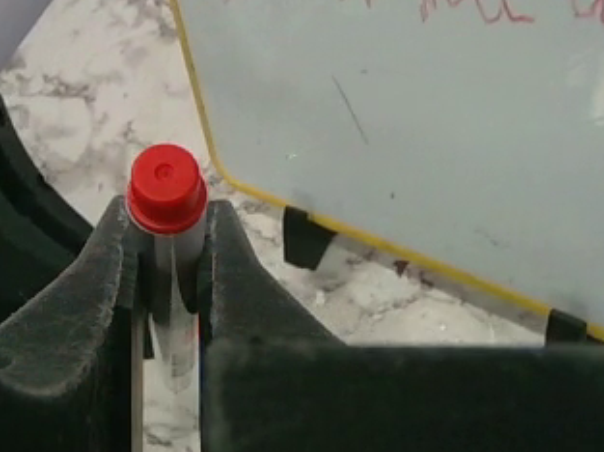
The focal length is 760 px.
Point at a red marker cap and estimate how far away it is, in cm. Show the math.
Location: (166, 192)
Edge pixels: (128, 190), (205, 190)
Size in pixels = 205 − 128 = 77 px
True size ≈ 1.0 cm
Distance from the camera = focal length × true size / size in pixels = 760 × 1.0 / 77 = 9.9 cm
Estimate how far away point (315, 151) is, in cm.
36.3
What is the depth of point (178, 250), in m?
0.109
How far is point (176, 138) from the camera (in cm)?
52.7
